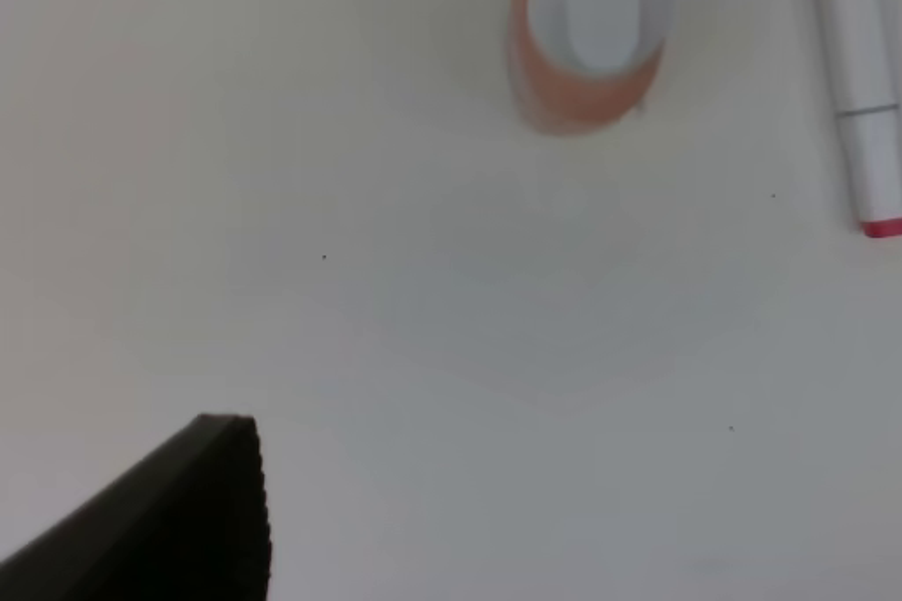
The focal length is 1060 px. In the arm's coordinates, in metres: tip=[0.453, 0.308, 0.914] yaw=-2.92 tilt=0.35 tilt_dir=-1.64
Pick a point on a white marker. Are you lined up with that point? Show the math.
White marker: pixel (867, 106)
Where the gripper would land: (511, 243)
Offset right in the picture ≈ 0.105 m
Offset up in the picture ≈ 0.040 m
Picture right, in the arm's axes = (cos(yaw), sin(yaw)) = (cos(-2.92), sin(-2.92)) = (-0.976, -0.220)
Picture up, in the arm's axes = (-sin(yaw), cos(yaw)) = (0.220, -0.976)
Move = offset right * picture right + offset up * picture up = 0.105 * (-0.976, -0.220) + 0.040 * (0.220, -0.976) = (-0.094, -0.062) m
Target = tip + move = (0.453, 0.308) + (-0.094, -0.062) = (0.359, 0.246) m
Length of the move = sqrt((-0.094)^2 + (-0.062)^2) = 0.113 m
Lined up (within 0.02 m)? 0.113 >= 0.02, so no
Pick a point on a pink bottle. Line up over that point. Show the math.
Pink bottle: pixel (592, 9)
Where the gripper would land: (511, 243)
Offset right in the picture ≈ 0.010 m
Offset up in the picture ≈ 0.059 m
Picture right, in the arm's axes = (cos(yaw), sin(yaw)) = (cos(-2.92), sin(-2.92)) = (-0.976, -0.220)
Picture up, in the arm's axes = (-sin(yaw), cos(yaw)) = (0.220, -0.976)
Move = offset right * picture right + offset up * picture up = 0.010 * (-0.976, -0.220) + 0.059 * (0.220, -0.976) = (0.003, -0.060) m
Target = tip + move = (0.453, 0.308) + (0.003, -0.060) = (0.456, 0.248) m
Length of the move = sqrt(0.003^2 + (-0.060)^2) = 0.060 m
Lined up already (within 0.02 m)? 0.060 >= 0.02, so no
